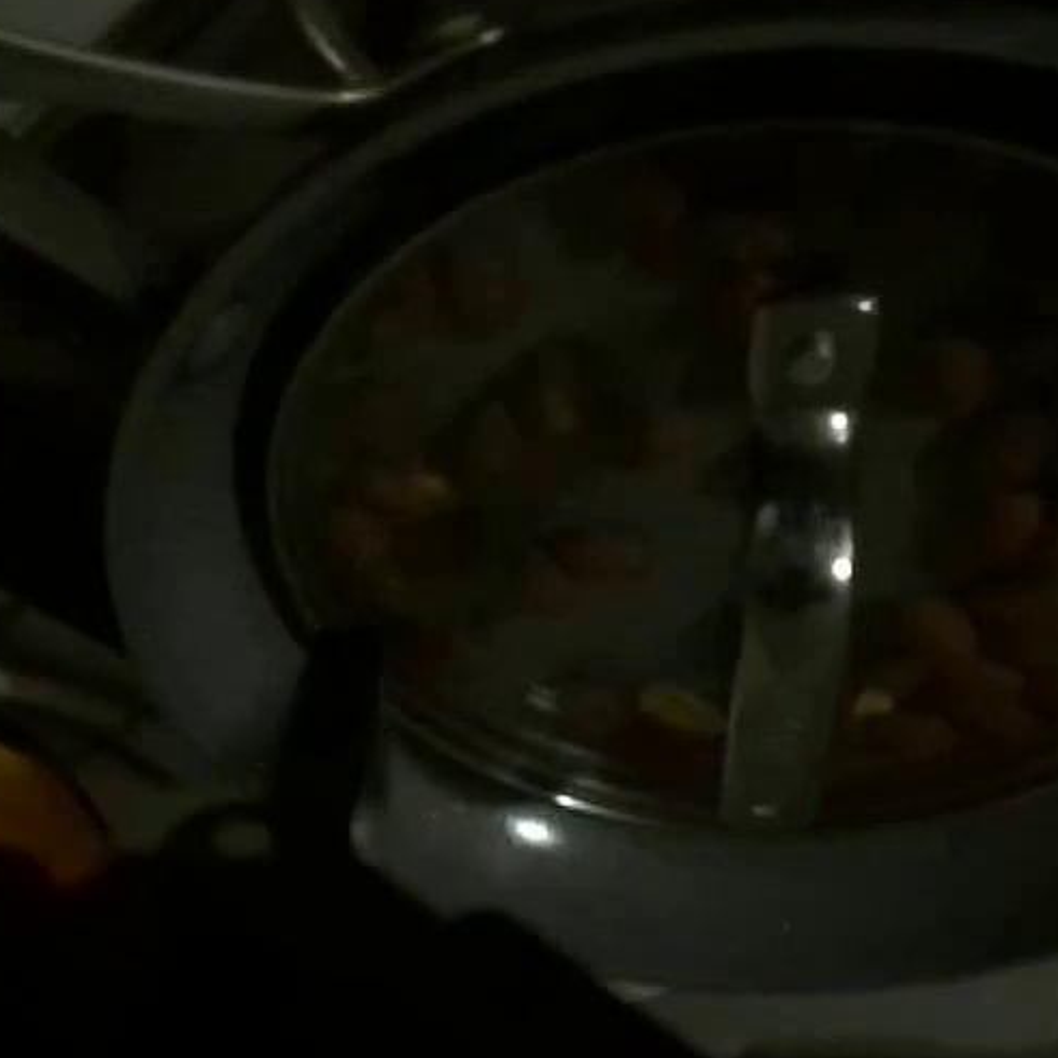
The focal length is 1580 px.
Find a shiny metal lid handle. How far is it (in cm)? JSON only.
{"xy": [817, 330], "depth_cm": 22.2}
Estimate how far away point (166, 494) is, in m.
0.238
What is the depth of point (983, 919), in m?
0.297
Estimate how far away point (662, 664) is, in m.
0.288
